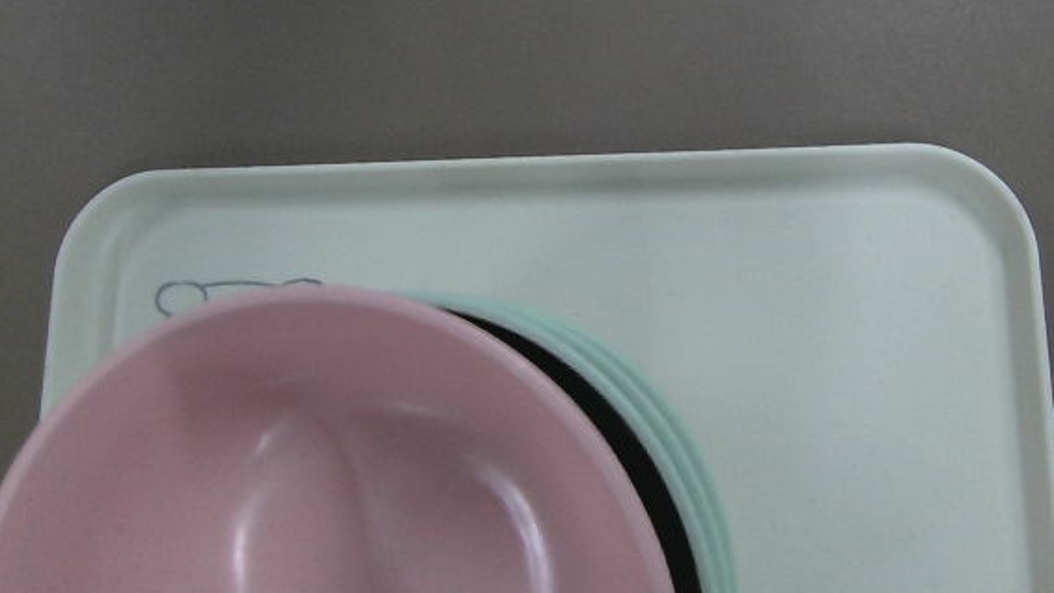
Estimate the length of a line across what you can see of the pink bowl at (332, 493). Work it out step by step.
True size: about 12.9 cm
Edges: (13, 465), (620, 465)
Size in pixels = 620 - 13 = 607 px
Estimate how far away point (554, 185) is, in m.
0.276
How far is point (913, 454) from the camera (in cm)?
25.1
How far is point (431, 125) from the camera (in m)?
0.288
